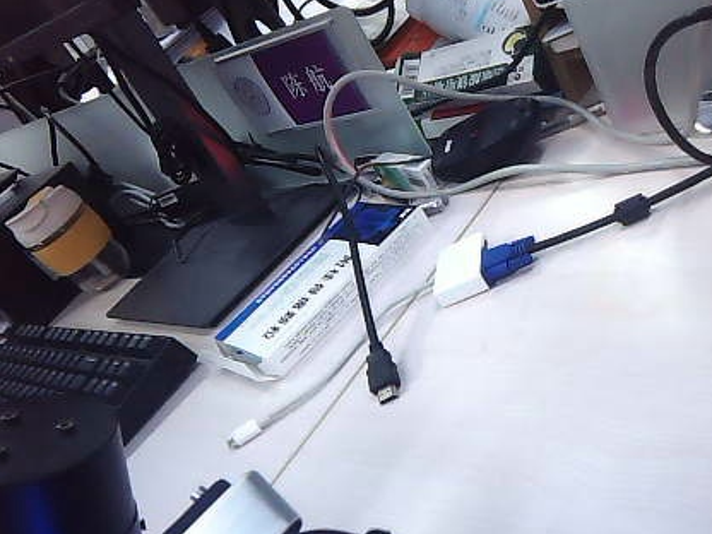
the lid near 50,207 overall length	0.080 m.
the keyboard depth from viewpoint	0.649 m.
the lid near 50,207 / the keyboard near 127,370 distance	0.350 m.
